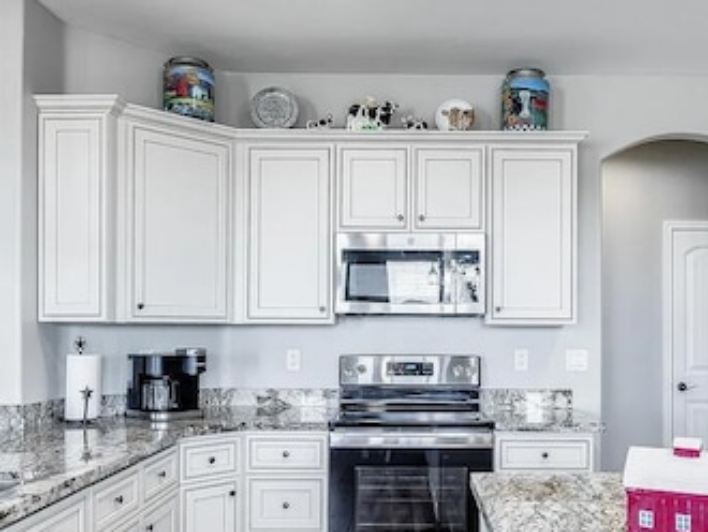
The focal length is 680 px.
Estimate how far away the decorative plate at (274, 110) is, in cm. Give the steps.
Endpoints: (249, 107), (299, 107)
Physical size ~ 26.3 cm
Size in pixels = 299 - 249 = 50 px
Depth = focal length * physical size / size in pixels = 680 * 26.3 / 50 = 357.7 cm
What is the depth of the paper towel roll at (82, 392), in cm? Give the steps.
Endpoints: (83, 353), (82, 422)
Physical size ~ 29.6 cm
Size in pixels = sqrt((83 - 82)**2 + (422 - 353)**2) = 69 px
Depth = focal length * physical size / size in pixels = 680 * 29.6 / 69 = 291.7 cm
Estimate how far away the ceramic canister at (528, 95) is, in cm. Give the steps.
Endpoints: (525, 68), (525, 130)
Physical size ~ 31.8 cm
Size in pixels = 130 - 68 = 62 px
Depth = focal length * physical size / size in pixels = 680 * 31.8 / 62 = 348.8 cm
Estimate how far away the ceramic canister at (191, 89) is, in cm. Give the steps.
Endpoints: (188, 56), (188, 117)
Physical size ~ 29.1 cm
Size in pixels = 117 - 56 = 61 px
Depth = focal length * physical size / size in pixels = 680 * 29.1 / 61 = 324.4 cm
